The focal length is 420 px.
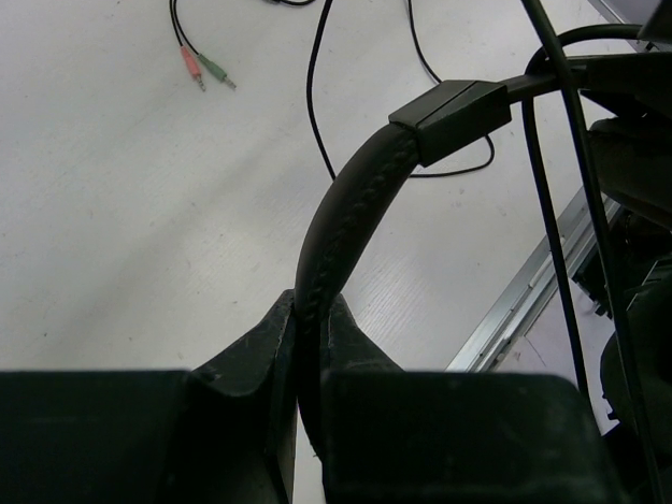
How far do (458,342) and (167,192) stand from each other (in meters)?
0.33

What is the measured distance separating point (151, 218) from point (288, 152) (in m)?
0.15

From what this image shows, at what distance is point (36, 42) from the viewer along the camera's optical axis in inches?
15.08

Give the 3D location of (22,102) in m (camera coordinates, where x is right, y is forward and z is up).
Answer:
(-0.283, 0.373, 0.135)

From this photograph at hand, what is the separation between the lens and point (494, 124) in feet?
0.37

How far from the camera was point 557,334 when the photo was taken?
0.46 metres

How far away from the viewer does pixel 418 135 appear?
10.6 centimetres

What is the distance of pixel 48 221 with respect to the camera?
36.5 cm

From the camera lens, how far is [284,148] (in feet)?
1.39

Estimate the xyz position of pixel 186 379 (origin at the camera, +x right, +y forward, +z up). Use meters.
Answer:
(-0.014, 0.040, -0.012)

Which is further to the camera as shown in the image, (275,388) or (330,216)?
(330,216)

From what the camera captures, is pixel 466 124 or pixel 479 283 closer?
pixel 466 124

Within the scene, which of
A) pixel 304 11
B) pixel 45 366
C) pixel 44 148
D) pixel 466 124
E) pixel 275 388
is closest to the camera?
pixel 275 388

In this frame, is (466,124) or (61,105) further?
(61,105)

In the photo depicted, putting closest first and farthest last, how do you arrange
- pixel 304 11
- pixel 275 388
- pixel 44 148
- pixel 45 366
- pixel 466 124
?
pixel 275 388 → pixel 466 124 → pixel 45 366 → pixel 44 148 → pixel 304 11

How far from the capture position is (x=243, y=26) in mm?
433

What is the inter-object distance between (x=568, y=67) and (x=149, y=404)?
12.8 cm

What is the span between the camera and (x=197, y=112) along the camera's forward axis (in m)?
0.41

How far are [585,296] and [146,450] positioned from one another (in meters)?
0.54

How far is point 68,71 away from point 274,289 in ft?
0.92

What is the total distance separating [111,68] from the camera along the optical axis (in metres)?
0.40

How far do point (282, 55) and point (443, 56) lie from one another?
0.609 ft

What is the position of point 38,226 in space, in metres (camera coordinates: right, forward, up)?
(-0.261, 0.362, 0.023)
